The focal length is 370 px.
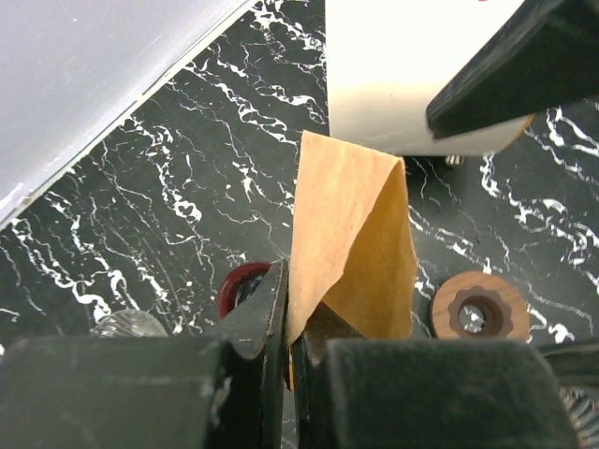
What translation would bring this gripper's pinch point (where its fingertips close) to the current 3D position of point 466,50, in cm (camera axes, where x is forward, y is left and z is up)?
(11.3, -12.7, 14.6)

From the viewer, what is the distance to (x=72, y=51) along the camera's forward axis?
1.487ft

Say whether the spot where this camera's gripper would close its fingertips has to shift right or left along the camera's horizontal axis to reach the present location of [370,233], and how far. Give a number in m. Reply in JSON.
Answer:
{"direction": "right", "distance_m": 0.024}

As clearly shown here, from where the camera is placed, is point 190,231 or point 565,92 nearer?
point 565,92

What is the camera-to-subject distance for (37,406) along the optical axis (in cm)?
3.0

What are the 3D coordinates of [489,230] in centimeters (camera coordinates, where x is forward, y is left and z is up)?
(43.9, -23.8, -0.4)

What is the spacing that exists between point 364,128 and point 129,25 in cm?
36.8

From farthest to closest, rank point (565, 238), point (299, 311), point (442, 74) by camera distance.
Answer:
point (565, 238)
point (442, 74)
point (299, 311)

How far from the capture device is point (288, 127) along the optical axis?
1.657 feet

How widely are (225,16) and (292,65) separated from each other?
0.145 meters

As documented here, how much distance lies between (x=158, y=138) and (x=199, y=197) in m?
0.114

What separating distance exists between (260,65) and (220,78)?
6.2cm

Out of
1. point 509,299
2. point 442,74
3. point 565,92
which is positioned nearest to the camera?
point 565,92

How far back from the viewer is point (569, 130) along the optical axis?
45.9 cm

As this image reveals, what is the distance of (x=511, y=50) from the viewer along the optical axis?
10.5 cm

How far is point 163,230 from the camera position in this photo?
48.8cm

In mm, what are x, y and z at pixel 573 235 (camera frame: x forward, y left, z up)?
(427, -330, -10)

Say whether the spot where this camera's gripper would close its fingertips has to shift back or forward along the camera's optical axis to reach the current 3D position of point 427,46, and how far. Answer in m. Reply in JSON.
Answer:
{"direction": "forward", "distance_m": 0.115}

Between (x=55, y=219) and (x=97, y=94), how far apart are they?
0.186 m

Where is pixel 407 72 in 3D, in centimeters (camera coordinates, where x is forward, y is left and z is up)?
(27.8, -8.7, 11.8)

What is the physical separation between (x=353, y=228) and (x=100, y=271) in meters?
0.489

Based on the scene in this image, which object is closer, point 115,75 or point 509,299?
point 509,299

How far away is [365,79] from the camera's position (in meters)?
0.285

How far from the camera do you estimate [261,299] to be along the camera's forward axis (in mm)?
103

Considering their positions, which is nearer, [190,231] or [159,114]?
[190,231]

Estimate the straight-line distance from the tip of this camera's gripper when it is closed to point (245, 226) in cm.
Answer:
33.3

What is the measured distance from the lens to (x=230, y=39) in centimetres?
55.5
